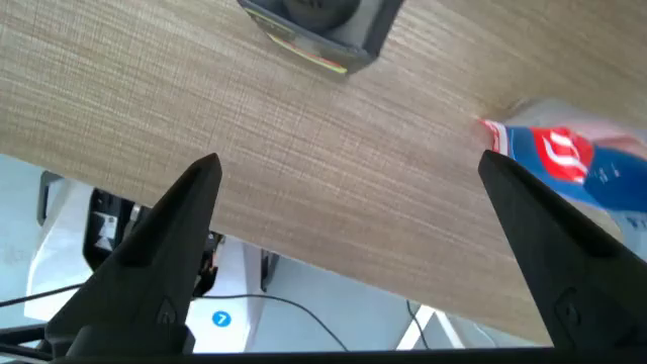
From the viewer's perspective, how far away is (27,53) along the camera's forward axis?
22.3 cm

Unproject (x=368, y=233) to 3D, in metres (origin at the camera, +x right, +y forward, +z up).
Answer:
(0.036, 0.264, -0.042)

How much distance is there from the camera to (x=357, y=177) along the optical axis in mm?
254

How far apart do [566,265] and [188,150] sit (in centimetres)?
23.1

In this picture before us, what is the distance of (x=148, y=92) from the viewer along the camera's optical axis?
233 mm

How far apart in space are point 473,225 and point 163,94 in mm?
257

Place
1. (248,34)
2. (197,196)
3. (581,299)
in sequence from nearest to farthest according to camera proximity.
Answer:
1. (581,299)
2. (197,196)
3. (248,34)

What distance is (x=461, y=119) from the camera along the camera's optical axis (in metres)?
0.249

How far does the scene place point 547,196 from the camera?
92 mm

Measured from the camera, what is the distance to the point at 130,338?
6.0cm

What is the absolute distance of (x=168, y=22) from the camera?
0.224 m

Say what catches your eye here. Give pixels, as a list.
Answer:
- blue-and-red packet [566,161]

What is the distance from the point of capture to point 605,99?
0.252 metres

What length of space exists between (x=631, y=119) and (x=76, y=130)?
0.419m

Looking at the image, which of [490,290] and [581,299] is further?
[490,290]

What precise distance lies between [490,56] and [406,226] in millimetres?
142

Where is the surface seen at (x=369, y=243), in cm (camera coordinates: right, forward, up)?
(3.8, 26.6, -5.1)

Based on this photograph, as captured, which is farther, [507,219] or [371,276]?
[371,276]
